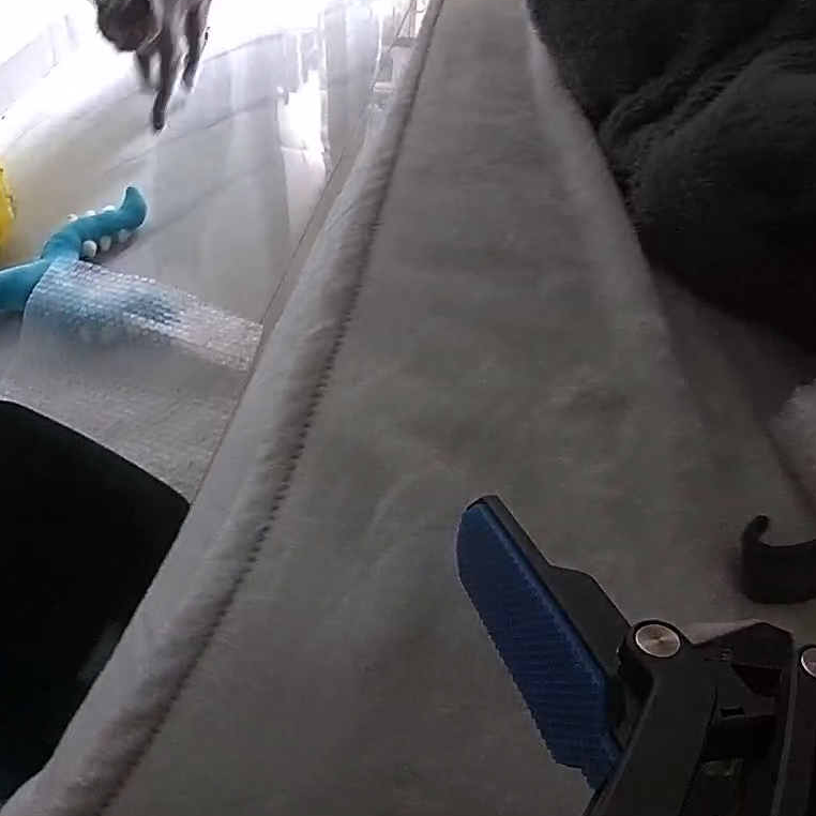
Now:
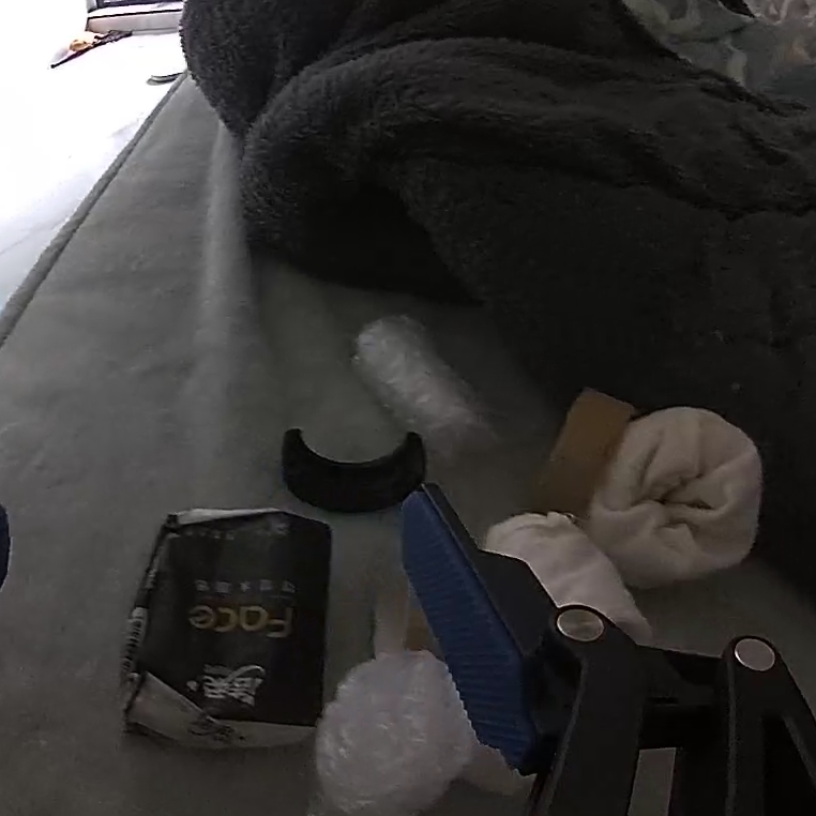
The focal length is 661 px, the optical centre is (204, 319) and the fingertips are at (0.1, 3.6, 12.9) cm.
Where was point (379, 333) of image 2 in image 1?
out of view
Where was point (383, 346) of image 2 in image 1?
out of view
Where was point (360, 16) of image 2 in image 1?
[795, 12]
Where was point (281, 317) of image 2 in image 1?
[686, 347]
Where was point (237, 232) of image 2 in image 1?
[624, 223]
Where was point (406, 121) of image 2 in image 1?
out of view
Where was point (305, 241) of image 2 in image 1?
[719, 259]
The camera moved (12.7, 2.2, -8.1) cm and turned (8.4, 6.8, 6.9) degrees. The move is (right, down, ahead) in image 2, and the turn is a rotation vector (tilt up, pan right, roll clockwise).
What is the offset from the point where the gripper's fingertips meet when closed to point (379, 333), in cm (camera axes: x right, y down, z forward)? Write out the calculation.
Same point in image 1: out of view, so can't triangulate
Estimated depth ≈ 25.1 cm
Right of the camera ≈ 6.8 cm
Down from the camera ≈ 0.5 cm
Offset = (right, down, depth) - fingertips = (6.8, 0.5, 25.1) - (0.1, 3.6, 12.9) = (6.7, -3.1, 12.2) cm
Would closing now pinch that exact spot? no
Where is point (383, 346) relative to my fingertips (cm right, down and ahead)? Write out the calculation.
Same point in image 1: out of view, so can't triangulate
Estimated depth ≈ 24.6 cm
Right of the camera ≈ 6.9 cm
Down from the camera ≈ 1.0 cm
Offset = (right, down, depth) - fingertips = (6.9, 1.0, 24.6) - (0.1, 3.6, 12.9) = (6.8, -2.6, 11.7) cm
Would closing now pinch that exact spot? no
